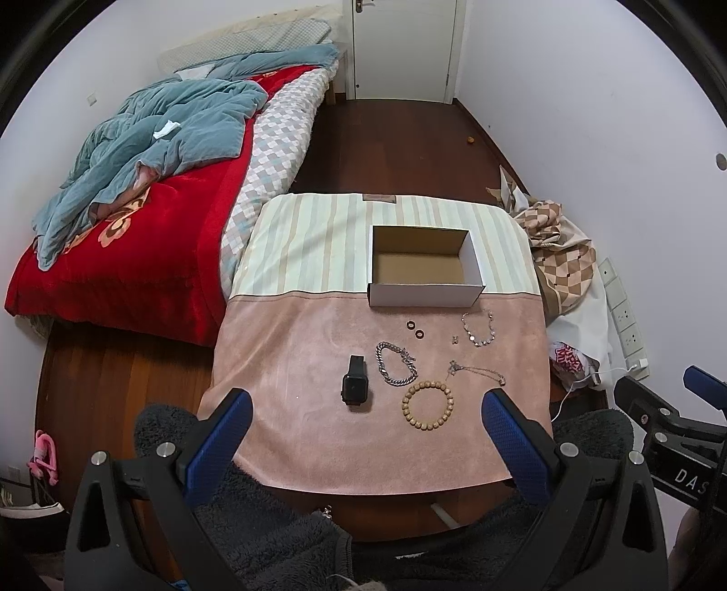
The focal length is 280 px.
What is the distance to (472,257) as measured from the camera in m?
0.448

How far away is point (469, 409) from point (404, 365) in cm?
12.3

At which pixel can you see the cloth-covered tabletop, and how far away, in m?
[291,409], 0.382 m

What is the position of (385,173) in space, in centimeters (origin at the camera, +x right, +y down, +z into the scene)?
(10.6, -71.8, 135.9)

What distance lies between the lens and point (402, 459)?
0.350 meters

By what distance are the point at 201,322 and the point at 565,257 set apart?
44.82 inches

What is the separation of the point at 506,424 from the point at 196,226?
23.87 inches

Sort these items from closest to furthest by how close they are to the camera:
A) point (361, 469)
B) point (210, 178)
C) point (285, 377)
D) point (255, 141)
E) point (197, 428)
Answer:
point (197, 428)
point (361, 469)
point (285, 377)
point (210, 178)
point (255, 141)

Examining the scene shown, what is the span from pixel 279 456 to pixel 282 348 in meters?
0.170

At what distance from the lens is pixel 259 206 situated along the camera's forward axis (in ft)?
1.904

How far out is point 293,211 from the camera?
574 millimetres

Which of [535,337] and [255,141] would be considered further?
[255,141]

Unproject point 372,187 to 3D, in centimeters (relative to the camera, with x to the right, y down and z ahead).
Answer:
(3.4, -60.6, 129.9)

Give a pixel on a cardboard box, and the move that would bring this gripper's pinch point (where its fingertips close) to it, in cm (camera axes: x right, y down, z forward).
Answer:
(425, 266), offset (11.1, -11.3, 37.4)

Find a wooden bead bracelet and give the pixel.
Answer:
(427, 406)

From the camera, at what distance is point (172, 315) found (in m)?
0.579

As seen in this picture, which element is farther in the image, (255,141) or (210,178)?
(255,141)

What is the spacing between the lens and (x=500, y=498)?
66.0cm

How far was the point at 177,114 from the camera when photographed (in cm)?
65.6

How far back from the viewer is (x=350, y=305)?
0.466 meters
